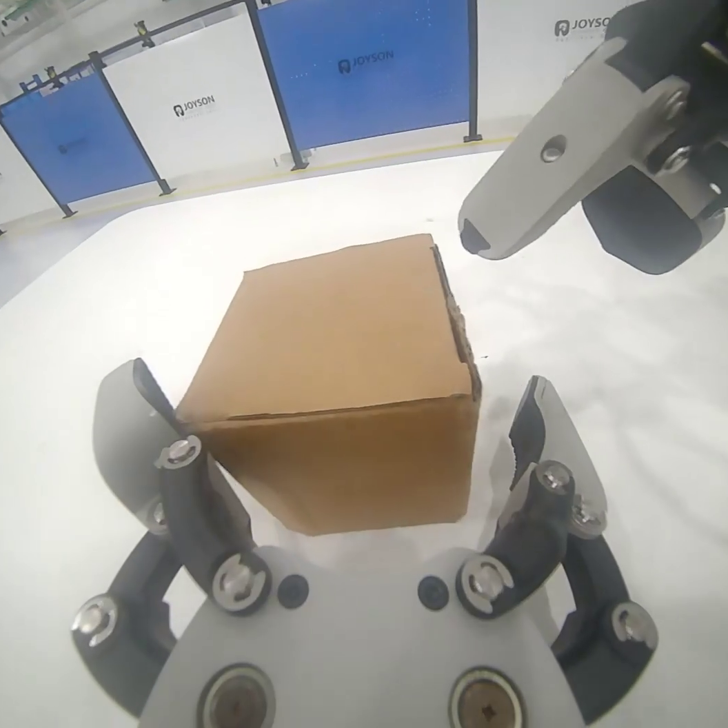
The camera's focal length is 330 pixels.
> need width of the cardboard at (334, 390)
Don't use digits.
eight centimetres
> depth from camera for the cardboard at (334, 390)
Don't use digits.
eight centimetres
> Length of the cardboard at (334, 390) (longest side)? Don't use digits.
eleven centimetres
